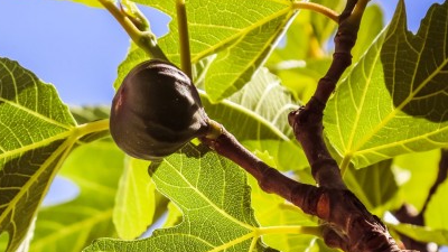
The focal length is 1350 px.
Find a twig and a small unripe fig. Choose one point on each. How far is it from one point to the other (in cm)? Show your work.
Twig: pixel (330, 78), depth ≈ 55.3 cm
Small unripe fig: pixel (156, 111), depth ≈ 51.8 cm
Offset in the image plane ≈ 7.5 cm
Depth offset = 55.3 - 51.8 = 3.5 cm
Distance = √(offset in the image plane² + depth offset²) = √(7.5² + 3.5²) = 8.3 cm
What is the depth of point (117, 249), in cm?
55.2
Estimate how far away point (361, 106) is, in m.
0.575
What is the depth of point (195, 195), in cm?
55.4
